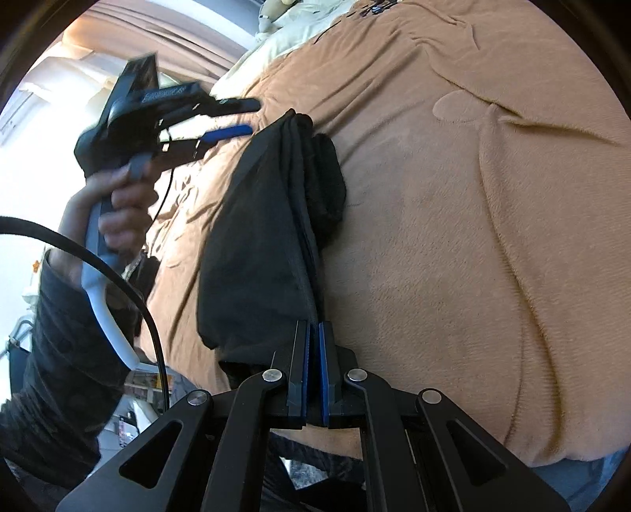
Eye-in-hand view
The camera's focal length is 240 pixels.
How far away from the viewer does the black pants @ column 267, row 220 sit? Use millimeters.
177 mm
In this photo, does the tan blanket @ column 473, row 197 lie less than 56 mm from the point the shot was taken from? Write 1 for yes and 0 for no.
0
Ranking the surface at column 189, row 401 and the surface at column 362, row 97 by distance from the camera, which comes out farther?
The surface at column 362, row 97
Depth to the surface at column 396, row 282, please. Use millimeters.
147 mm
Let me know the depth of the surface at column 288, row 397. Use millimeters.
72 mm
